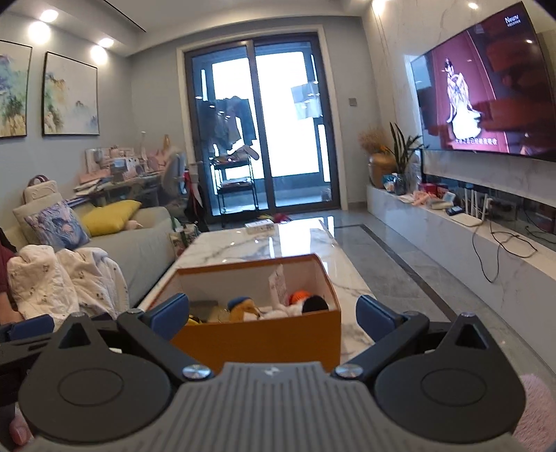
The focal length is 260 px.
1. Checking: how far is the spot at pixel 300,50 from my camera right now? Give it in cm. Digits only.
268.2
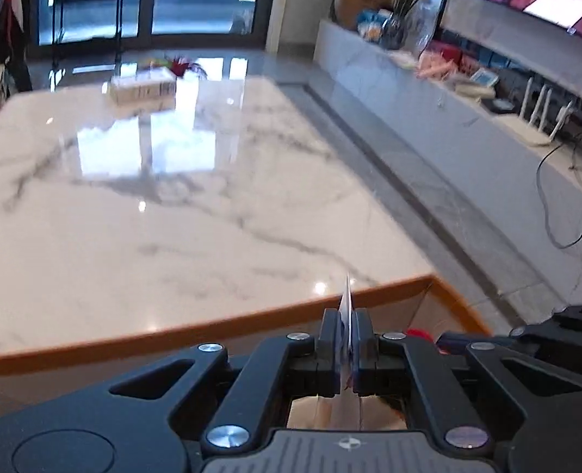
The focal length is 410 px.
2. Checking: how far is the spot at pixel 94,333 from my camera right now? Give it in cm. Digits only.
29.1
